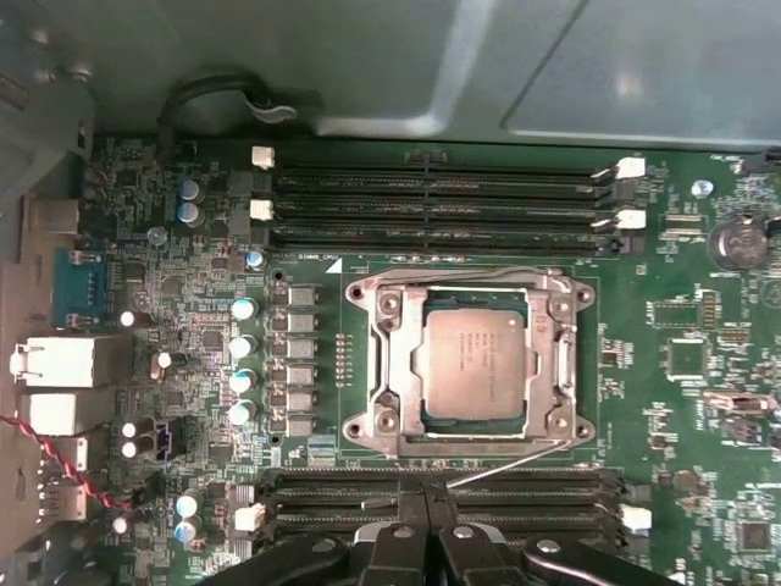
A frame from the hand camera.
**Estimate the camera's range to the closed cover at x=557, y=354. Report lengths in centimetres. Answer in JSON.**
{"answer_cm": 19.4}

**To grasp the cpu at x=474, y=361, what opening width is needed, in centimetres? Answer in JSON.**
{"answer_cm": 4.4}

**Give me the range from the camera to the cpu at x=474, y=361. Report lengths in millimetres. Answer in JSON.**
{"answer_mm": 190}

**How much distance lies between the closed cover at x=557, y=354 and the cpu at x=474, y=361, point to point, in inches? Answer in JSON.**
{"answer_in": 1.4}

